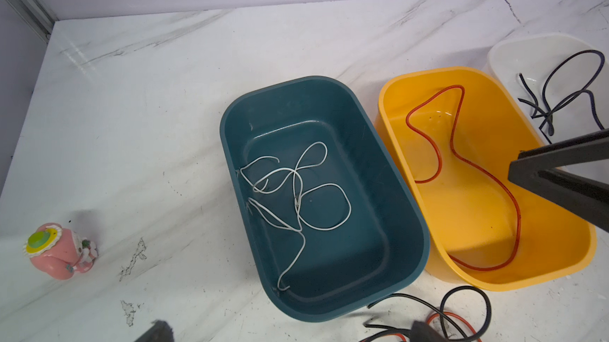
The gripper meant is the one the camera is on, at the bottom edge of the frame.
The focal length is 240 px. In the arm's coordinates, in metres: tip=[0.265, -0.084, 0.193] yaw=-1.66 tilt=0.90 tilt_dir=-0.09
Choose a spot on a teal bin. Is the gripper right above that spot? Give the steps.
Teal bin: at (361, 261)
Where the gripper would land: (290, 326)
Gap right in the image ≈ 0.083 m
Gap up in the image ≈ 0.064 m
Image right, in the arm's axes = (cos(yaw), sin(yaw)) = (cos(-1.66), sin(-1.66)) = (-0.089, -0.996)
Image up, in the arm's axes = (-sin(yaw), cos(yaw)) = (0.996, -0.089)
Move = gap right · image right + gap up · image up = 0.083 · (-0.089, -0.996) + 0.064 · (0.996, -0.089) = (0.056, -0.088) m
New position = tip + move = (0.265, -0.084) + (0.056, -0.088) = (0.321, -0.172) m
Distance to move = √(0.056² + (-0.088)²) = 0.104 m
Lined up (within 0.02 m)? 0.104 ≥ 0.02, so no
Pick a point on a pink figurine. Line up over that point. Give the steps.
Pink figurine: at (61, 253)
Where the gripper would land: (290, 326)
Gap right in the image ≈ -0.222 m
Gap up in the image ≈ 0.062 m
Image right, in the arm's axes = (cos(yaw), sin(yaw)) = (cos(-1.66), sin(-1.66)) = (-0.089, -0.996)
Image up, in the arm's axes = (-sin(yaw), cos(yaw)) = (0.996, -0.089)
Move = gap right · image right + gap up · image up = -0.222 · (-0.089, -0.996) + 0.062 · (0.996, -0.089) = (0.082, 0.216) m
New position = tip + move = (0.265, -0.084) + (0.082, 0.216) = (0.347, 0.132) m
Distance to move = √(0.082² + 0.216²) = 0.231 m
Already lined up (within 0.02 m)? 0.231 ≥ 0.02, so no
